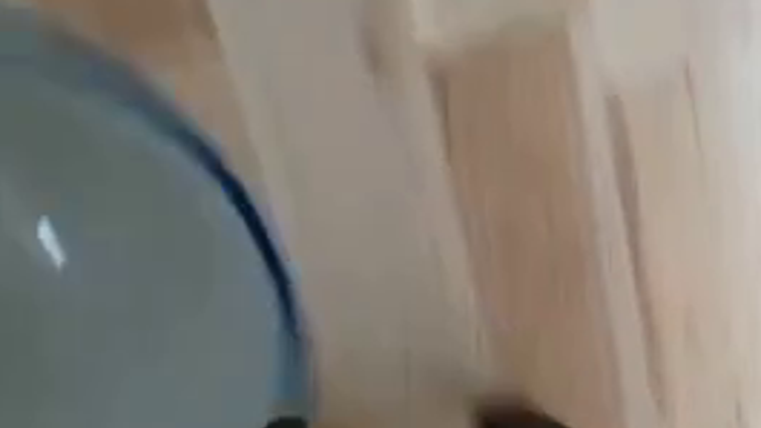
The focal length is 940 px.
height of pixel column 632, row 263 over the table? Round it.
Measured up from the table, pixel column 632, row 263 is at 0 centimeters.
